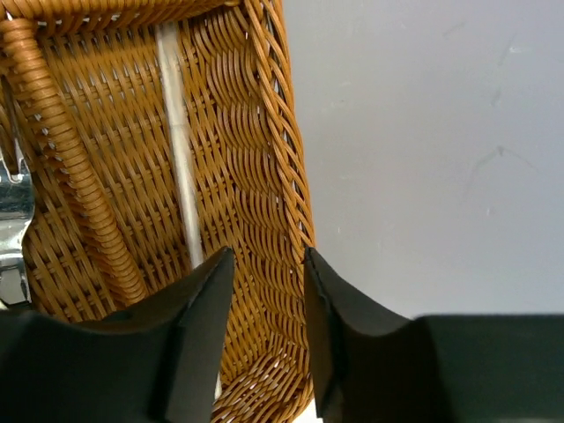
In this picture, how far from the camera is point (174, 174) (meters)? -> 0.201 m
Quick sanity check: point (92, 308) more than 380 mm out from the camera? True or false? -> false
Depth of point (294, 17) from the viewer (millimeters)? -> 237 mm
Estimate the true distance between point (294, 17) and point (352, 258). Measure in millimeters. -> 195 mm
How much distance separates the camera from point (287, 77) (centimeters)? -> 17.0 cm
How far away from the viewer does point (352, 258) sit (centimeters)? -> 30.4 cm
